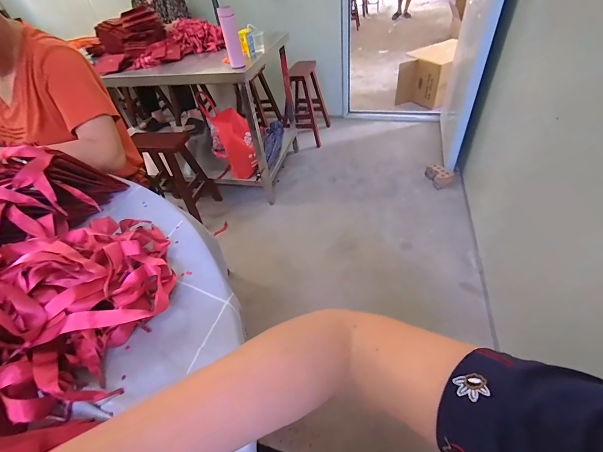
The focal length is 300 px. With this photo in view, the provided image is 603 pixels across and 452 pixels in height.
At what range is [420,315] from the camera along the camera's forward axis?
3.800 ft

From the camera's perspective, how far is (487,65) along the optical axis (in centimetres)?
139.6

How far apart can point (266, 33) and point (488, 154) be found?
173.7 cm

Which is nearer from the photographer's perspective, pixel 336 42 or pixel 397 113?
pixel 336 42

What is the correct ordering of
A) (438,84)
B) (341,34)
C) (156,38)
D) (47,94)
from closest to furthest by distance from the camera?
(47,94) → (156,38) → (341,34) → (438,84)

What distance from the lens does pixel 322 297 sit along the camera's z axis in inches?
48.65

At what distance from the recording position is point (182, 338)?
0.362 meters

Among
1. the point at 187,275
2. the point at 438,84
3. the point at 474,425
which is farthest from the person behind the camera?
the point at 438,84

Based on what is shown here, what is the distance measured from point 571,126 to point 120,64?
185.3 centimetres

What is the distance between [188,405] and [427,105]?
113.33 inches

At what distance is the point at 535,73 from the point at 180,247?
1590 millimetres

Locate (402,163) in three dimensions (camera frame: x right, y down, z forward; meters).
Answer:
(0.657, -0.407, 1.926)

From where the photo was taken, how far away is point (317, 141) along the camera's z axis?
7.309 feet

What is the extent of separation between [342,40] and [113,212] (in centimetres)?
210.3

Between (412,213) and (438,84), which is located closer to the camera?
(412,213)

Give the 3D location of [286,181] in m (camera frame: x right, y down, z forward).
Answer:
(-0.093, -0.287, 1.897)

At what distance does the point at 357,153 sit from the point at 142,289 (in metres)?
1.801

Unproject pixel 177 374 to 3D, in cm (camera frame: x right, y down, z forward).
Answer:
(-13.8, 16.6, 33.1)

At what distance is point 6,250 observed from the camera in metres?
0.393

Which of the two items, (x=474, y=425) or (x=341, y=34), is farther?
(x=341, y=34)

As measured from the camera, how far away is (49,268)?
36.2cm

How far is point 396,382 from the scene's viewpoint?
188mm

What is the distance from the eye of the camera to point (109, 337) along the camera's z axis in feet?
1.158
